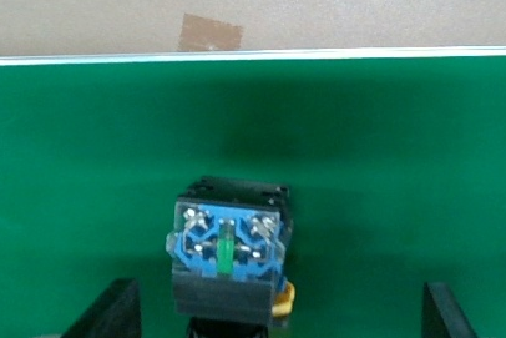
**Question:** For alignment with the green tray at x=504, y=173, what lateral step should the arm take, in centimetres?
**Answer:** For the green tray at x=504, y=173: 7.4 centimetres to the right.

